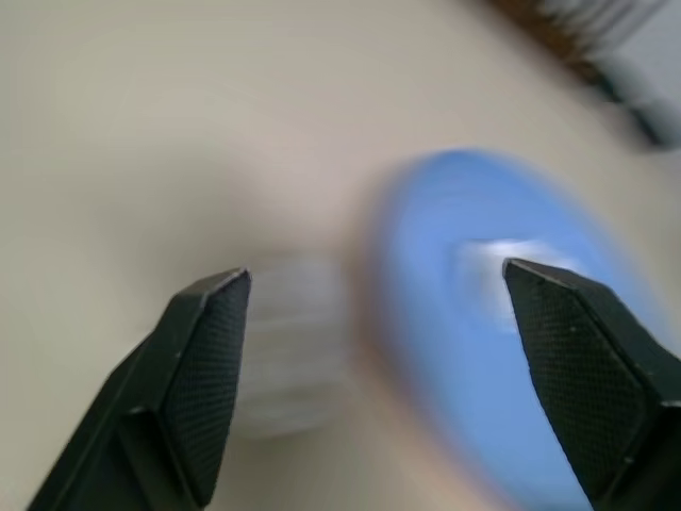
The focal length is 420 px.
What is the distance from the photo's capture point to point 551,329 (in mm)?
81

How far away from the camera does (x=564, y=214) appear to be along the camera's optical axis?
11.67 inches

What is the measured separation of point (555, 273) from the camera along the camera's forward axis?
3.33 inches

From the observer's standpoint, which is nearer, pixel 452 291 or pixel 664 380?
pixel 664 380

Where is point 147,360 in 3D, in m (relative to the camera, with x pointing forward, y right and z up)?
(0.063, -0.028, -0.016)

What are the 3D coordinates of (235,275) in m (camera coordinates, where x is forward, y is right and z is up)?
(0.091, -0.022, -0.004)

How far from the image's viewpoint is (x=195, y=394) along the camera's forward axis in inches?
2.62

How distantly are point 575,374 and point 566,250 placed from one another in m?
0.253

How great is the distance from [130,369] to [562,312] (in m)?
0.074

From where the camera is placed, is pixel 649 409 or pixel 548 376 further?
pixel 548 376

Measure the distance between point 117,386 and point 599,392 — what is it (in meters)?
0.074

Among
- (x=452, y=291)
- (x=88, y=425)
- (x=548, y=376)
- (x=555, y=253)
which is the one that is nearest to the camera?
(x=88, y=425)

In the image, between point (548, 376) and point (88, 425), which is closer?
point (88, 425)

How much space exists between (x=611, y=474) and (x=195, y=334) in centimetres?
6.9

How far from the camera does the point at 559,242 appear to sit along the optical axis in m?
0.294

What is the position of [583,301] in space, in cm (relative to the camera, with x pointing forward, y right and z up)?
(7.2, 4.3, -0.8)

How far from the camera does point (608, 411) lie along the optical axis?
65 mm

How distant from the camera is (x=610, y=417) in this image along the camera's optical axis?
0.064 meters

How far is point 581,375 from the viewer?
7.1 cm

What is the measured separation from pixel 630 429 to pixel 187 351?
6.7 centimetres

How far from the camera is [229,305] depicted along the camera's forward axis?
0.085 meters

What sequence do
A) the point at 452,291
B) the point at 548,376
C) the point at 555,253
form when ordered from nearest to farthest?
the point at 548,376 → the point at 452,291 → the point at 555,253
